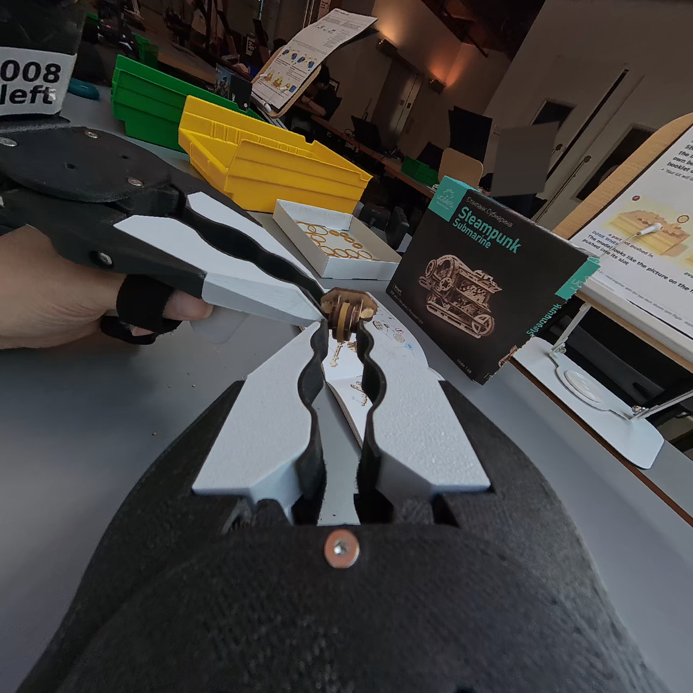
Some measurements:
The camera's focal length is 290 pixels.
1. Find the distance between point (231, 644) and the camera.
That's 4 cm.
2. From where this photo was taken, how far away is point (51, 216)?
Approximately 11 cm.
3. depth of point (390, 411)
Depth: 8 cm.
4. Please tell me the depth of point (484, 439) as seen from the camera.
7 cm.
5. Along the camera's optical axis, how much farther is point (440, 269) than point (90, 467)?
22 cm more distance.
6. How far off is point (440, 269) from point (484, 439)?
Close to 34 cm.
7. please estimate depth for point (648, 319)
It's roughly 32 cm from the lens.
